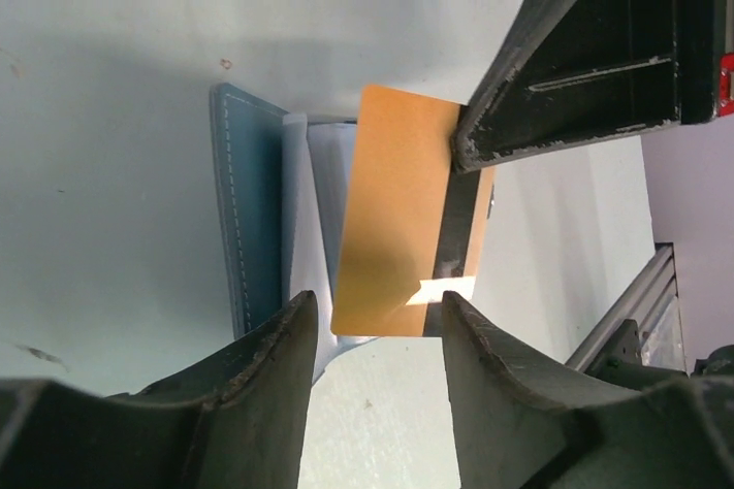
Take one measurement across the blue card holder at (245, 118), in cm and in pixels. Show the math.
Real size ~ 2.5 cm
Edge pixels: (219, 210), (280, 210)
Size in pixels = 280 - 219 = 61 px
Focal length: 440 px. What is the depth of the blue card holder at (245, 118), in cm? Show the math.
Distance = focal length * real size / size in pixels = 440 * 2.5 / 61 = 18.0 cm
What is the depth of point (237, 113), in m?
0.172
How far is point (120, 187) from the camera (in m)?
0.142
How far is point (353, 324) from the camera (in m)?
0.156
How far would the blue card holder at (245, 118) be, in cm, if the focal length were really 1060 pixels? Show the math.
Distance = focal length * real size / size in pixels = 1060 * 2.5 / 61 = 43.4 cm
